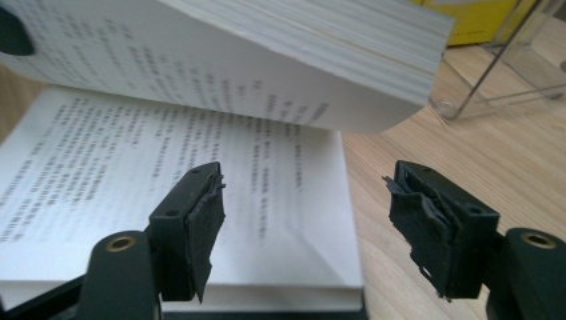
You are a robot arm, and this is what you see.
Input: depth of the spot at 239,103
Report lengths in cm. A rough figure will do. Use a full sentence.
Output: In camera coordinates, the spot at 239,103 has a depth of 16 centimeters.
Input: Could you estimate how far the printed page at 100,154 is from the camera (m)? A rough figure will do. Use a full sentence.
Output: The printed page at 100,154 has a depth from the camera of 0.19 meters.
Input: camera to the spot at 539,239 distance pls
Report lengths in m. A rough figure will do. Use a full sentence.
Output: From where the picture was taken, the spot at 539,239 is about 0.06 meters away.
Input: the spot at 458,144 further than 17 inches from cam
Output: No
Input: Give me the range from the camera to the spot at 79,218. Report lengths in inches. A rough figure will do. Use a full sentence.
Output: The spot at 79,218 is at a depth of 7 inches.
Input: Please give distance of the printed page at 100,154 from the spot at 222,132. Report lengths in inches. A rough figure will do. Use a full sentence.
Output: The 3D distance between the printed page at 100,154 and the spot at 222,132 comes to 3 inches.
